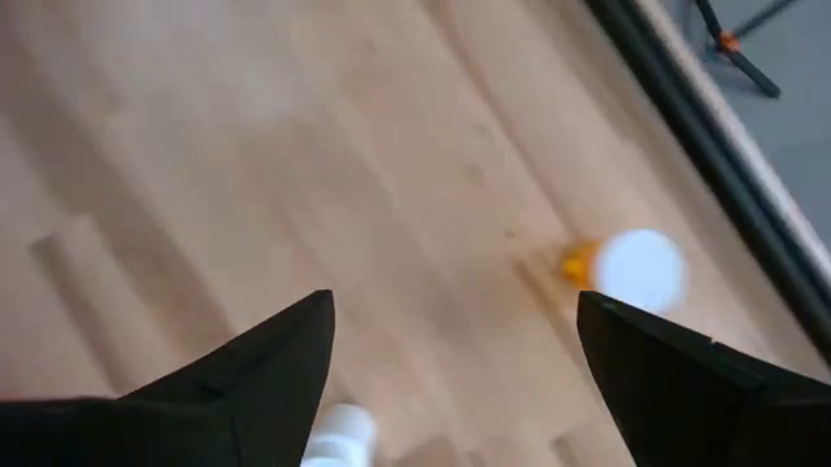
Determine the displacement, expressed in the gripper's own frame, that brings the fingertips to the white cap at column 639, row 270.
right 9.8 centimetres, down 3.6 centimetres, forward 9.7 centimetres
